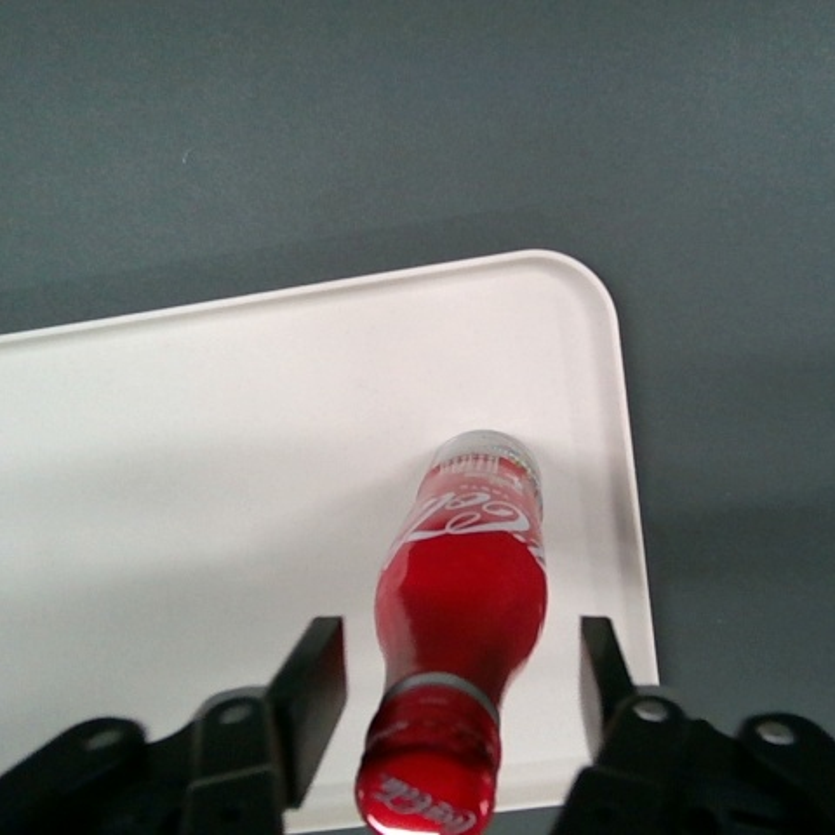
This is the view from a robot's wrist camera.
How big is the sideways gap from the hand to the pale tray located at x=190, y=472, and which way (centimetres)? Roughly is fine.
The side offset from the fingertips to the pale tray located at x=190, y=472 works out to 13 cm left.
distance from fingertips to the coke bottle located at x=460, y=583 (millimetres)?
The separation between the fingertips and the coke bottle located at x=460, y=583 measures 17 mm.
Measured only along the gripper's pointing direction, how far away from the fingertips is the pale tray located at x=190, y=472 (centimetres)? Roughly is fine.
In the gripper's forward direction, the gap from the tips to the pale tray located at x=190, y=472 measures 16 cm.
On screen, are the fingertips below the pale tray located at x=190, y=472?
Yes.
